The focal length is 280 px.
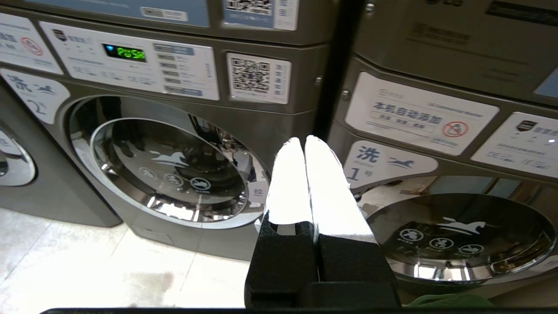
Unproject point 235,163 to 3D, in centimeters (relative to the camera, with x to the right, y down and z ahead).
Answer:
(-10.5, 1.4, 65.3)

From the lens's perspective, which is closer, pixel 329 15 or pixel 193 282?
pixel 329 15

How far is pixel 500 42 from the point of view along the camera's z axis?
32.0 centimetres

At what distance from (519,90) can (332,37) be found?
0.819 ft

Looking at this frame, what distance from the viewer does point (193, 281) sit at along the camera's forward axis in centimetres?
111.1

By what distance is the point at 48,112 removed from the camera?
0.623 meters

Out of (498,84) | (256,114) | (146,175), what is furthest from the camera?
(146,175)

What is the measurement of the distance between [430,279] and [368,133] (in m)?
0.524

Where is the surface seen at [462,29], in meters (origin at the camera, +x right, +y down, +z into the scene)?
(0.206, -0.145, 0.321)

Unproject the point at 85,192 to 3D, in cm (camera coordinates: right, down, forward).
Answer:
(-69.6, 12.8, 100.5)

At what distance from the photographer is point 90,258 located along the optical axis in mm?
1145

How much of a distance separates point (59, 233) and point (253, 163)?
107.7 centimetres

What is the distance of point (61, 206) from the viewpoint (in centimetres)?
108.3

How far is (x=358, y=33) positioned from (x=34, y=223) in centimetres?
149.9

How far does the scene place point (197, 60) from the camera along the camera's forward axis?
1.451 feet

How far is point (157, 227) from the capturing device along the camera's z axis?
40.91 inches

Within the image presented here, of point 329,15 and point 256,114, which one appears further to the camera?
point 256,114

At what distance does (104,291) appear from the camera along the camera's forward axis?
3.542 ft

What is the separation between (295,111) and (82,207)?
99.6cm

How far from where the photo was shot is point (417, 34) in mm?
339

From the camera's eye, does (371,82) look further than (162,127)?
No

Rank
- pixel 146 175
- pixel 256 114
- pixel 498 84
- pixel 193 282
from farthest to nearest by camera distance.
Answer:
pixel 193 282 → pixel 146 175 → pixel 256 114 → pixel 498 84

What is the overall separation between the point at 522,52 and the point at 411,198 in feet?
1.083
